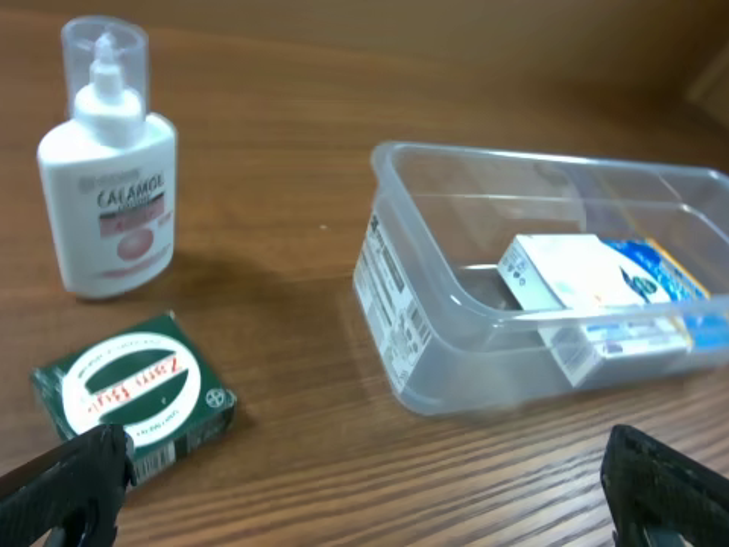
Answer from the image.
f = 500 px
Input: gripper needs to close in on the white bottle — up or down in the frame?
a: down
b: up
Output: b: up
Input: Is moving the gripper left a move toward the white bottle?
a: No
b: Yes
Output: b: Yes
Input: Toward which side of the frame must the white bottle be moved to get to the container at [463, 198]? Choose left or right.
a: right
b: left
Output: a: right
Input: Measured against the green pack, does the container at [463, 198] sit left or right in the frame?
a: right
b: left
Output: a: right
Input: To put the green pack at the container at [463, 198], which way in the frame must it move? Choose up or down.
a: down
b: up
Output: b: up
